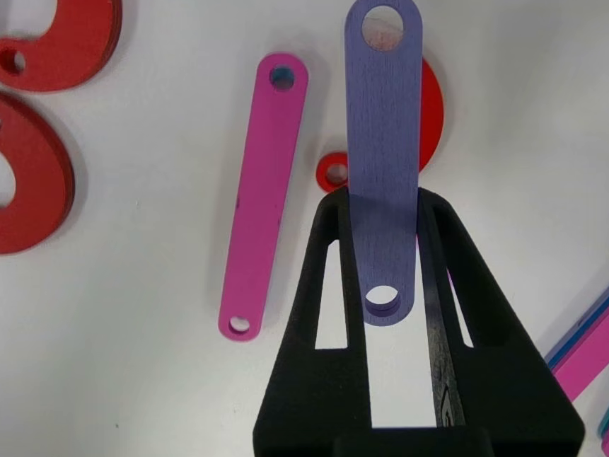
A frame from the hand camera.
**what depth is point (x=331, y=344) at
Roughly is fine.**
I'd estimate 233 millimetres.

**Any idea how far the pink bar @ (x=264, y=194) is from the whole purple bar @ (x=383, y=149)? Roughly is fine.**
Best guess: 83 millimetres.

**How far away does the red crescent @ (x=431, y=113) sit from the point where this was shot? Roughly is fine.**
Approximately 182 millimetres.

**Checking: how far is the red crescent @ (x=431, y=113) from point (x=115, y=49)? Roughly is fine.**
I'd say 129 millimetres.

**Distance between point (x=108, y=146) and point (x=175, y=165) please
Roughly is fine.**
About 28 millimetres.

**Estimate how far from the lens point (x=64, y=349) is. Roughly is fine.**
Approximately 240 millimetres.

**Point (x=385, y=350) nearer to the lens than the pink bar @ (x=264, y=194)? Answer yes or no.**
no

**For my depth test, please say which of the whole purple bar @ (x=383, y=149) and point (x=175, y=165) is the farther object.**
Point (x=175, y=165) lies farther out.

